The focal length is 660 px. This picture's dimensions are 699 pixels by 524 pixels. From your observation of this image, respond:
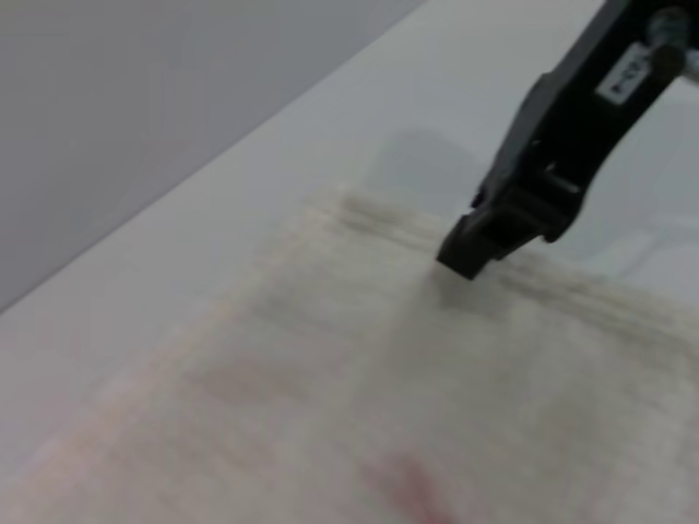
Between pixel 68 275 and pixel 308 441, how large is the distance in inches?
7.30

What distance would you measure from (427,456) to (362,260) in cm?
11.5

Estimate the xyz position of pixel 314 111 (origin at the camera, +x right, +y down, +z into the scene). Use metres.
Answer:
(-0.019, -0.105, 0.454)

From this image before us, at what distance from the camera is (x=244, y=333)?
313mm

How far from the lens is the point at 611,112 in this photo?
8.40 inches

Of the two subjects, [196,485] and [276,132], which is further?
[276,132]

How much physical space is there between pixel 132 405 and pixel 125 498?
0.045 meters

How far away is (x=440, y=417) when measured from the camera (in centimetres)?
26.1

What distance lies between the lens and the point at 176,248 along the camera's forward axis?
1.219ft

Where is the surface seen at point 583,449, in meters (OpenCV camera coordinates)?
(0.087, 0.066, 0.241)

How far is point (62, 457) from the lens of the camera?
0.280 meters

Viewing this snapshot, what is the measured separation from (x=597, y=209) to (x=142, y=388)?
235mm

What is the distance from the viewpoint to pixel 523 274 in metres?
0.309

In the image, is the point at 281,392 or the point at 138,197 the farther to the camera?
the point at 138,197

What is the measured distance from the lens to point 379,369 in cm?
28.3

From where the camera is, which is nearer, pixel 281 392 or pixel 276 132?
pixel 281 392

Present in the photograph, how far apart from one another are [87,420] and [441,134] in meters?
0.254

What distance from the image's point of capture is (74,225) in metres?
0.365

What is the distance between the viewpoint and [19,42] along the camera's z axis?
30.3cm

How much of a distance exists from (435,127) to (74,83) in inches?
8.17

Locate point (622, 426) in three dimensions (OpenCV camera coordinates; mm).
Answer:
(102, 59, 245)
